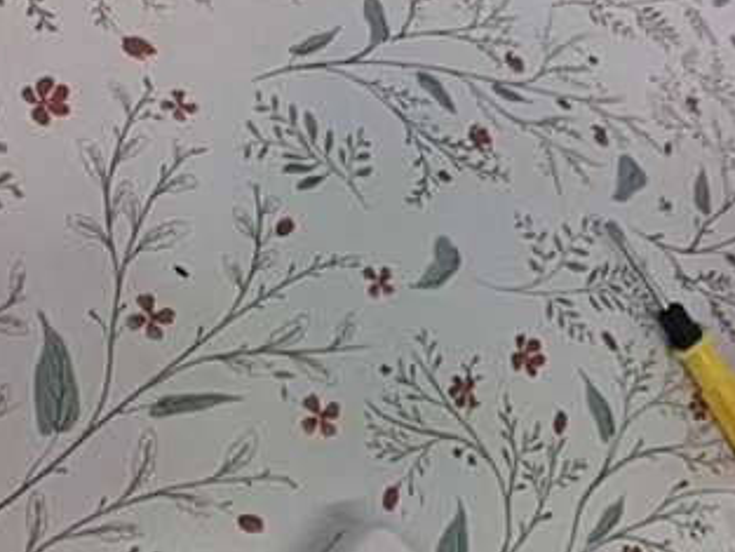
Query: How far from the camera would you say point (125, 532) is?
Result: approximately 21.2 cm
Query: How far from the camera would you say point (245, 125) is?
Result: approximately 27.6 cm
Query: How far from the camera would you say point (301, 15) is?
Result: approximately 30.5 cm
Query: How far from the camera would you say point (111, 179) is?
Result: approximately 24.5 cm
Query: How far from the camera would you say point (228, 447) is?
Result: approximately 23.5 cm
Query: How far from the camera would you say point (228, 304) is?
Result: approximately 25.1 cm
